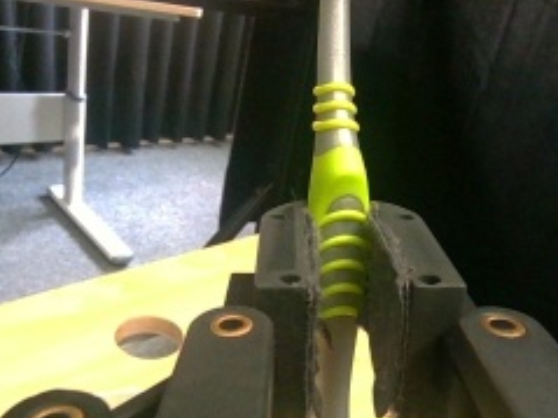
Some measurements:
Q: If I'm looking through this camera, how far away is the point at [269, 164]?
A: 147.4 centimeters
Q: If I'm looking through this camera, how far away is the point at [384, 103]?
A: 137.1 centimeters
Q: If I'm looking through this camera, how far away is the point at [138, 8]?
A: 121.9 centimeters
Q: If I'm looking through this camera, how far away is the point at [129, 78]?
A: 236.2 centimeters
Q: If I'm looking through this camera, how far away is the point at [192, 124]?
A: 268.7 centimeters
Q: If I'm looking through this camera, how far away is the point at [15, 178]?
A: 200.9 centimeters
